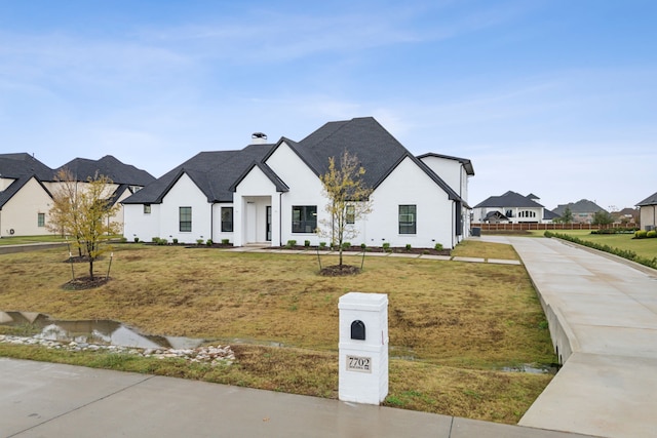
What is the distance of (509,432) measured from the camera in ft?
13.7

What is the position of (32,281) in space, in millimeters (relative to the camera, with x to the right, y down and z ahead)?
(-12477, 2638, 17203)

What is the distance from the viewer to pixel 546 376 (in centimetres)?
620

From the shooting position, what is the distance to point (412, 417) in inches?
179

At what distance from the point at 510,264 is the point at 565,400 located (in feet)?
50.5

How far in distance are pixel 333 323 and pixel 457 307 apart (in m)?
3.75

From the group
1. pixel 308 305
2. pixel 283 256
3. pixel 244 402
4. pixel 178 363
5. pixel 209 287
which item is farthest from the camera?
pixel 283 256

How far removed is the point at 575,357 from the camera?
6.52m

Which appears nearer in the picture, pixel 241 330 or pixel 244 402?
pixel 244 402

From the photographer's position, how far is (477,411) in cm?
475

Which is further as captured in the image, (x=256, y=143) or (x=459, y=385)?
(x=256, y=143)

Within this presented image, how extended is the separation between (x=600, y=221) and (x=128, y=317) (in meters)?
68.5

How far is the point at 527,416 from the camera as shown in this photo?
4.52 metres

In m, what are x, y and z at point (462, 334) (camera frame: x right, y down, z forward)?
(3.29, 2.85, 10.03)

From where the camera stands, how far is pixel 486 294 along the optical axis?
1326cm

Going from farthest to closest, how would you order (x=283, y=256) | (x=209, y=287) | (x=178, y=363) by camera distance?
(x=283, y=256) > (x=209, y=287) > (x=178, y=363)

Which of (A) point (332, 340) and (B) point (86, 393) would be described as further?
(A) point (332, 340)

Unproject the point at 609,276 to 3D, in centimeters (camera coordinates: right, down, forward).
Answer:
(1079, 221, 1569)

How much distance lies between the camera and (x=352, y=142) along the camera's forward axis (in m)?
29.6

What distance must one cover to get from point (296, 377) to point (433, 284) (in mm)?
9733

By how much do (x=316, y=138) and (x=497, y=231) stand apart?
40777mm

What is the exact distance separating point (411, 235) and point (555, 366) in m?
17.0

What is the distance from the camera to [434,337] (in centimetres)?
989
